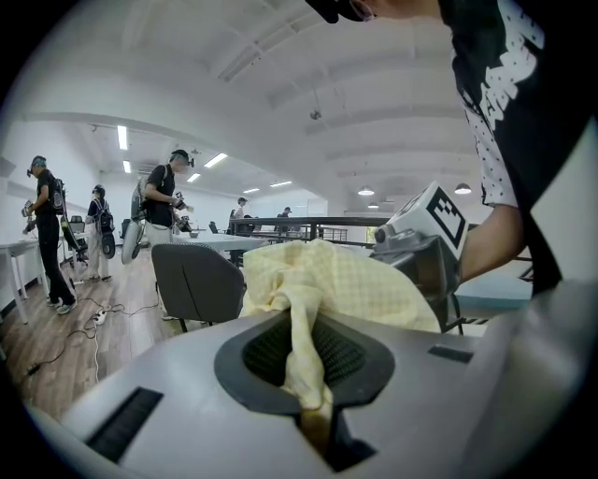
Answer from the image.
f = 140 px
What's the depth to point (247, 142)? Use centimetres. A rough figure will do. 242 centimetres
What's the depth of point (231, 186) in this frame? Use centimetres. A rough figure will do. 580 centimetres
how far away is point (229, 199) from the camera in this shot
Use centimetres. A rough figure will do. 618 centimetres
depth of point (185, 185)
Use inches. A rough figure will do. 185 inches
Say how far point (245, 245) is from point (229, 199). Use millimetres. 5832 millimetres
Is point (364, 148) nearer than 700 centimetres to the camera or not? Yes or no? yes
